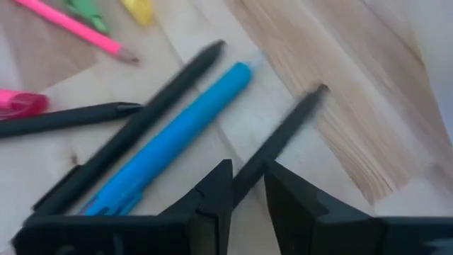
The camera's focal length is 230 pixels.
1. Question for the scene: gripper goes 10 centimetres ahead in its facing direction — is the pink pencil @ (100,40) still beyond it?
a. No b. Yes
a
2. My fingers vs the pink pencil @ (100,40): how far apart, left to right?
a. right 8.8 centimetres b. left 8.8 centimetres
b
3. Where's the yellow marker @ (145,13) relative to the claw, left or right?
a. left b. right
a
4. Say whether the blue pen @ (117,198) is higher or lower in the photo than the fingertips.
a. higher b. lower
b
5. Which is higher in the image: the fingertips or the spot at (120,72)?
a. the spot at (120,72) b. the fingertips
a
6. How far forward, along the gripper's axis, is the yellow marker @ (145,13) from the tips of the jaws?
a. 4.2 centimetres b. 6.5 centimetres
b
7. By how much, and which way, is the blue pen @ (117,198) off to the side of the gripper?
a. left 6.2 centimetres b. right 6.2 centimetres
a
